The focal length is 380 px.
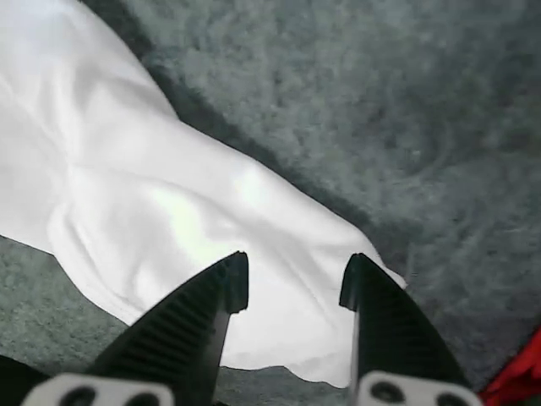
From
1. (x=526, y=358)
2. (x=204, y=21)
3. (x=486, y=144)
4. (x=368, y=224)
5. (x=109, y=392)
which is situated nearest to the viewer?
(x=109, y=392)

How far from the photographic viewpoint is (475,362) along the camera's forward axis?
0.783 feet

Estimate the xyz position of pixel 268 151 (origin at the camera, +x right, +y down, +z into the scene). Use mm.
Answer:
(-5, -23, 169)

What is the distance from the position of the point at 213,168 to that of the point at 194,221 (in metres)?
0.026

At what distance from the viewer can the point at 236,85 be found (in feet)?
0.503

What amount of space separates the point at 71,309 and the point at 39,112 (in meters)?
0.129

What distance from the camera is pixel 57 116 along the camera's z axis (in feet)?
0.504

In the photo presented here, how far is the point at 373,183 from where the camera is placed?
175 mm

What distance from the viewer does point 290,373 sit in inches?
9.97

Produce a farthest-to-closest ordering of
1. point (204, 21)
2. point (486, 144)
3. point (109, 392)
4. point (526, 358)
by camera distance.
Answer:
point (526, 358), point (486, 144), point (204, 21), point (109, 392)

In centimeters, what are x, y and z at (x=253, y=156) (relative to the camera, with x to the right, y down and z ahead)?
(-1.2, -2.1, 17.0)

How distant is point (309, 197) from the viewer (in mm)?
173

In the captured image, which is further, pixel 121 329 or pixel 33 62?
pixel 121 329

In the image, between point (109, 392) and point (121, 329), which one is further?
point (121, 329)

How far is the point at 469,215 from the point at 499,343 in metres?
0.101

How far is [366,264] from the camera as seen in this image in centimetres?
12.3

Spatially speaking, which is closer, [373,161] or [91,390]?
[91,390]

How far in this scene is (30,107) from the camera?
155 mm

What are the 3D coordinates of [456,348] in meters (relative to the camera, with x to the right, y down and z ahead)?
(0.108, 0.088, 0.233)

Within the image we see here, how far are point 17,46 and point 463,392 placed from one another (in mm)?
180

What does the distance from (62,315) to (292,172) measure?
0.171 metres

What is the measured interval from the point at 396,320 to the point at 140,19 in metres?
0.135

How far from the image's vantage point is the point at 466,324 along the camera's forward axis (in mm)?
221
